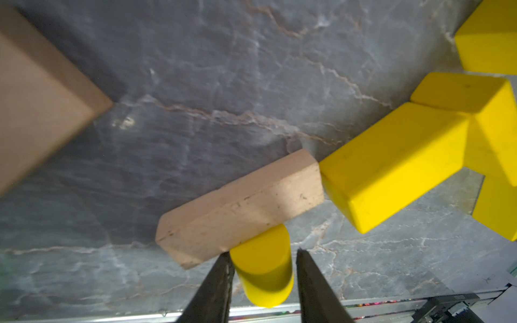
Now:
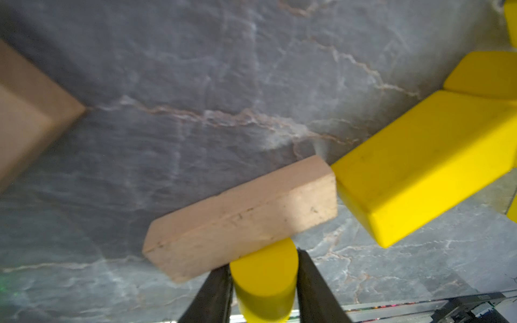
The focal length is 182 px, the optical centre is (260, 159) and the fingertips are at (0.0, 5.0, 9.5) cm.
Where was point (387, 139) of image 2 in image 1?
[365, 140]
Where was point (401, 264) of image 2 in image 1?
[382, 260]
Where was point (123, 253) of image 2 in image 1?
[129, 239]
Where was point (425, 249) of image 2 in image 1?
[402, 245]
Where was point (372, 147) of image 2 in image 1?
[352, 147]
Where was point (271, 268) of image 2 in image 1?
[265, 250]
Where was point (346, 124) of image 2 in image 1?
[331, 127]
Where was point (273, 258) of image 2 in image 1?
[268, 243]
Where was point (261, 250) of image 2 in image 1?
[258, 236]
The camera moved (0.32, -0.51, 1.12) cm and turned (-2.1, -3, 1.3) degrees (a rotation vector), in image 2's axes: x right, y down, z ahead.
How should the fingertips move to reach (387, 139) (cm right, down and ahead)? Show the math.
In image 1: (365, 140)
Lens distortion: small
Corrected for the turn = (365, 140) rotated by (2.1, 3, -1.3) degrees = (378, 130)
Parallax in x = 378 - 387 = -9 px, too small to triangulate
Estimated depth ≈ 7.7 cm
Right of the camera = (x - centre x) × depth / focal length = (387 - 260) × 7.7 / 182 = 5.4 cm
Down from the camera = (y - centre y) × depth / focal length = (139 - 159) × 7.7 / 182 = -0.8 cm
Offset = (right, down, depth) - fingertips = (5.4, -0.8, 7.7) - (0.0, 5.0, 9.5) = (5.4, -5.8, -1.8) cm
If I closed now, would that point be between the fingertips? no
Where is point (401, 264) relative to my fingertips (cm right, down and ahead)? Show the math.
In image 1: (382, 260)
Lens distortion: small
Corrected for the turn = (382, 260) rotated by (2.1, 3, -1.3) degrees = (396, 252)
Parallax in y = 252 - 264 = -12 px
Pixels from centre = 252 - 159 = 93 px
Depth = (focal length × move down - pixels from centre × move ahead) / parallax = (182 × (-0.51) - 93 × 1.12) / (-12) = (-92.82 - 104.16) / (-12) = -196.98 / (-12) = 16.4 cm
Right of the camera ≈ 12.7 cm
Down from the camera ≈ 8.9 cm
Offset = (right, down, depth) - fingertips = (12.7, 8.9, 16.4) - (0.0, 5.0, 9.5) = (12.7, 3.9, 6.9) cm
If I closed now, would that point be between the fingertips? no
